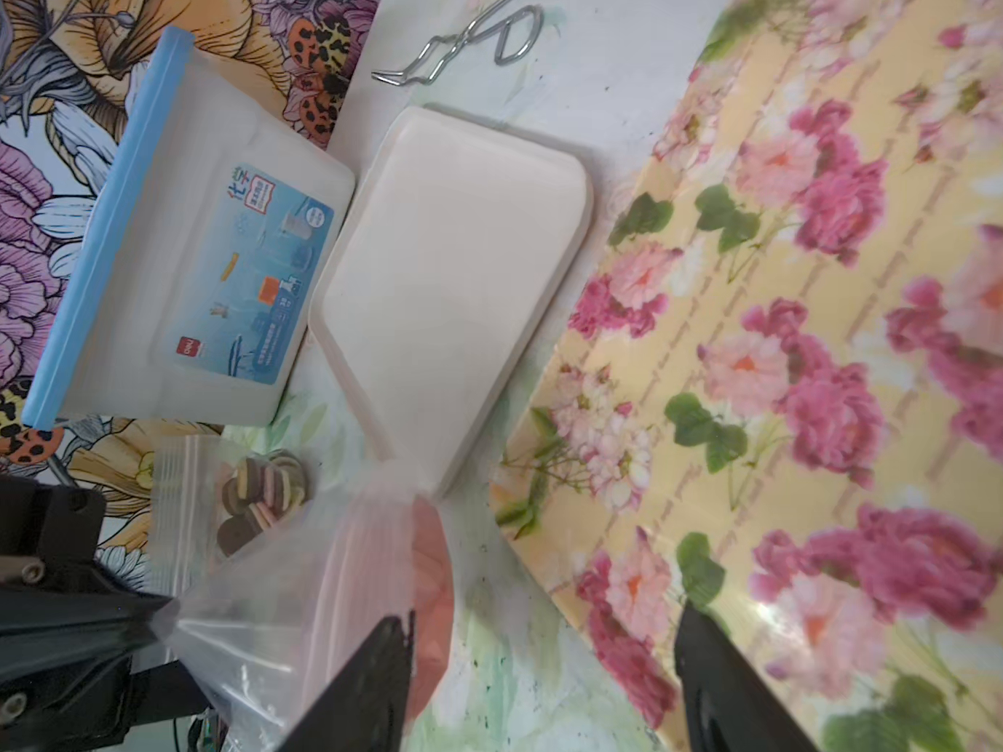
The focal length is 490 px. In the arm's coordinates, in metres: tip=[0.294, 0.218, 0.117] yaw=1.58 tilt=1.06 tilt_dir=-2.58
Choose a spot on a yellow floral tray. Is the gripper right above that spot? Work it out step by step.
Yellow floral tray: at (894, 411)
Going straight down, the gripper lands at: (756, 606)
Gap right in the image ≈ 0.052 m
Gap up in the image ≈ 0.055 m
Image right, in the arm's axes = (cos(yaw), sin(yaw)) = (cos(1.58), sin(1.58)) = (-0.009, 1.000)
Image up, in the arm's axes = (-sin(yaw), cos(yaw)) = (-1.000, -0.009)
Move = gap right * image right + gap up * image up = 0.052 * (-0.009, 1.000) + 0.055 * (-1.000, -0.009) = (-0.055, 0.052) m
Target = tip + move = (0.294, 0.218) + (-0.055, 0.052) = (0.239, 0.270) m
Length of the move = sqrt((-0.055)^2 + 0.052^2) = 0.076 m
Lined up (within 0.02 m)? 0.076 >= 0.02, so no
